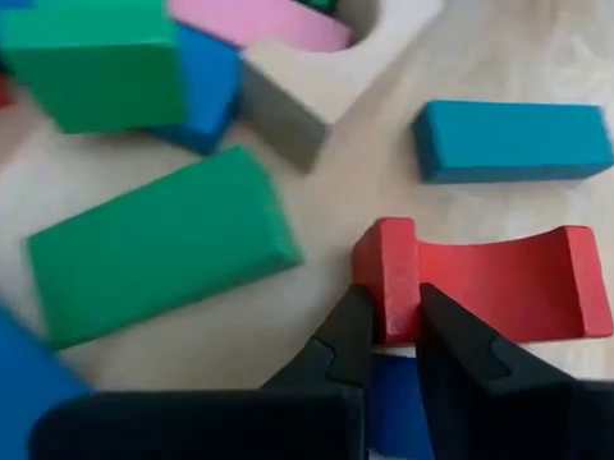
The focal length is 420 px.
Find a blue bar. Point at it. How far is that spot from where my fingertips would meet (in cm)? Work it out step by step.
Where the fingertips would meet: pixel (389, 300), depth: about 10.9 cm
Blue bar: pixel (514, 141), depth: about 13.7 cm
Ahead = object depth - fingertip depth = 13.7 - 10.9 = 2.8 cm
Right of the fingertips: about 4.4 cm
Down from the fingertips: about -4.8 cm
Straight-line distance = sqrt(ahead^2 + right^2 + down^2) = sqrt(2.8^2 + 4.4^2 + (-4.8)^2) = 7.1 cm
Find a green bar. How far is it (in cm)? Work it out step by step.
Pixel: (156, 245)
Opposite edges: (35, 292), (279, 201)
Size in pixels = sqrt((279 - 35)^2 + (292 - 201)^2) = 260 px
Physical size: about 6.0 cm
Distance = focal length * physical size / size in pixels = 420 * 6.0 / 260 = 9.7 cm
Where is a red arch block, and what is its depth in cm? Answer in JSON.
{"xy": [488, 284], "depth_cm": 11.9}
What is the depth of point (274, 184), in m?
0.124
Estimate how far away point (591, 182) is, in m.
0.160
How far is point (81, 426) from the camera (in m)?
0.036
